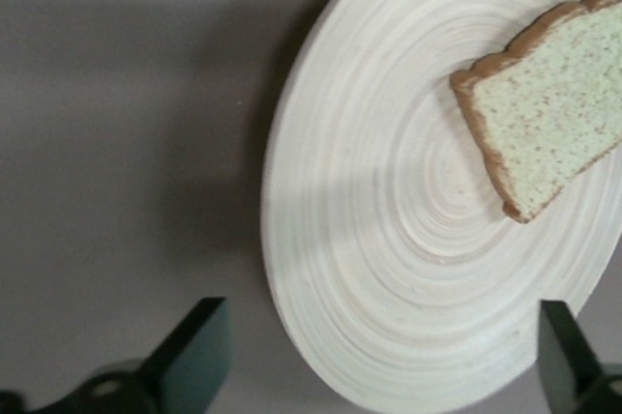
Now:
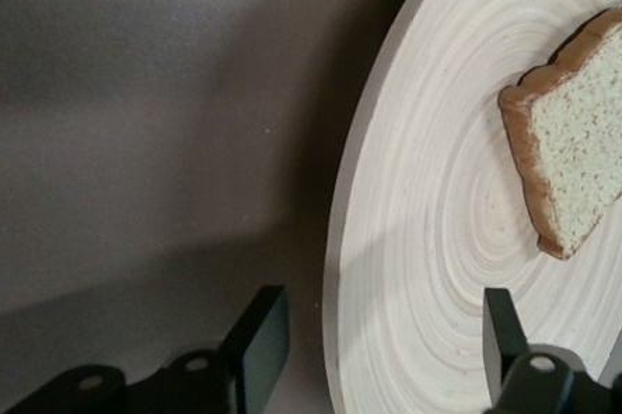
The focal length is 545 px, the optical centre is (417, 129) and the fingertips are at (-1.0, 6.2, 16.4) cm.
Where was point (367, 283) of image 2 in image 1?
[307, 220]
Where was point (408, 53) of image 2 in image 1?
[329, 44]
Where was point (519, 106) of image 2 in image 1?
[462, 87]
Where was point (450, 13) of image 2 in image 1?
[377, 12]
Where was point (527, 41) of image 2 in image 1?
[477, 32]
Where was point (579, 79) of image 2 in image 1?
[524, 64]
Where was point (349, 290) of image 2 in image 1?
[283, 222]
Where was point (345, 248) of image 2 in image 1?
[275, 187]
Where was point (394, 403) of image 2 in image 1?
[340, 318]
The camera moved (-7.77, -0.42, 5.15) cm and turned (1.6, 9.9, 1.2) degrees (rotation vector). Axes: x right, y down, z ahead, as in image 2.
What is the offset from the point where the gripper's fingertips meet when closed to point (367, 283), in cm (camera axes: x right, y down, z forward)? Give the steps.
In image 1: (307, 220)
Lens distortion: small
Corrected for the turn = (307, 220) rotated by (-1.6, -9.9, -1.2) degrees = (206, 244)
Parallax in x = 206 − 367 = -161 px
Pixels from centre = 206 − 417 = -211 px
Depth = (focal length × move right − pixels from centre × move ahead) / parallax = (545 × (-7.77) − (-211) × 5.15) / (-161) = (-4234.65 − (-1086.65)) / (-161) = -3148 / (-161) = 19.6 cm
Right of the camera = (x − centre x) × depth / focal length = (367 − 417) × 19.6 / 545 = -1.8 cm
Down from the camera = (y − centre y) × depth / focal length = (283 − 129) × 19.6 / 545 = 5.5 cm
From the fingertips = (right, down, depth) − fingertips = (-1.8, 5.5, 19.6) − (-1.0, 6.2, 16.4) = (-0.8, -0.7, 3.2) cm
Between the fingers? no
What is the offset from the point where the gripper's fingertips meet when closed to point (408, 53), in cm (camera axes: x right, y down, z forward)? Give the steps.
In image 1: (329, 44)
Lens distortion: small
Corrected for the turn = (329, 44) rotated by (-1.6, -9.9, -1.2) degrees = (227, 59)
Parallax in x = 227 − 408 = -181 px
Pixels from centre = 227 − 417 = -190 px
Depth = (focal length × move right − pixels from centre × move ahead) / parallax = (545 × (-7.77) − (-190) × 5.15) / (-181) = (-4234.65 − (-978.5)) / (-181) = -3256.15 / (-181) = 18.0 cm
Right of the camera = (x − centre x) × depth / focal length = (408 − 417) × 18.0 / 545 = -0.3 cm
Down from the camera = (y − centre y) × depth / focal length = (53 − 129) × 18.0 / 545 = -2.5 cm
From the fingertips = (right, down, depth) − fingertips = (-0.3, -2.5, 18.0) − (-1.0, 6.2, 16.4) = (0.7, -8.7, 1.6) cm
Between the fingers? no
